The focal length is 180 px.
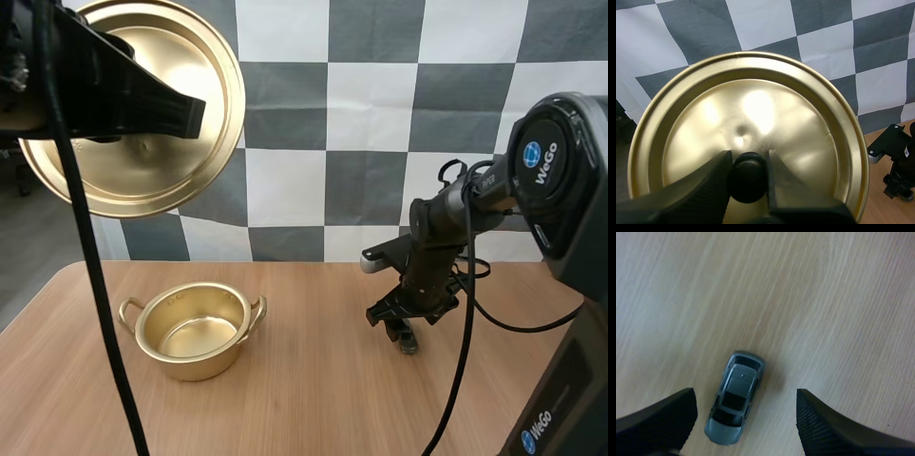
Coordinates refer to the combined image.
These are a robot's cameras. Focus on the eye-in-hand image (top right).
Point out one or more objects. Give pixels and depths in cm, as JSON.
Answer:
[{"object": "lid", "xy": [757, 121], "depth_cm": 14.9}]

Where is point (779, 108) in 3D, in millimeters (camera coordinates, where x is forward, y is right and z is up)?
(150, 9, 3)

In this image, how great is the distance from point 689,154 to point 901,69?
0.645 m

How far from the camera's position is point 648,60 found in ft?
1.516

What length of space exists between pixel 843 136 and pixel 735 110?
8.8 centimetres

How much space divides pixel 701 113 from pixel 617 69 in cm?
47.5

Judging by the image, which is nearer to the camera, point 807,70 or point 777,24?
point 807,70

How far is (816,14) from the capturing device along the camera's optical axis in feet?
1.515

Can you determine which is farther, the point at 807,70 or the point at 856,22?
the point at 856,22

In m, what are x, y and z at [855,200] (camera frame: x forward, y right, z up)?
(0.131, 0.063, -0.065)

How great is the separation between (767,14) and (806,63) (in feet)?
0.555

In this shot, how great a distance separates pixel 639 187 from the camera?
135 mm

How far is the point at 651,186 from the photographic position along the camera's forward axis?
0.450 feet

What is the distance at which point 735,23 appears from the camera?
0.452 metres

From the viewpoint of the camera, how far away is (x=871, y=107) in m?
0.608

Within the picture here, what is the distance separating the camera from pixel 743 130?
148 millimetres

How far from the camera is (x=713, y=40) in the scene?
46.3 centimetres

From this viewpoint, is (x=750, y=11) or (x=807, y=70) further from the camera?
(x=750, y=11)
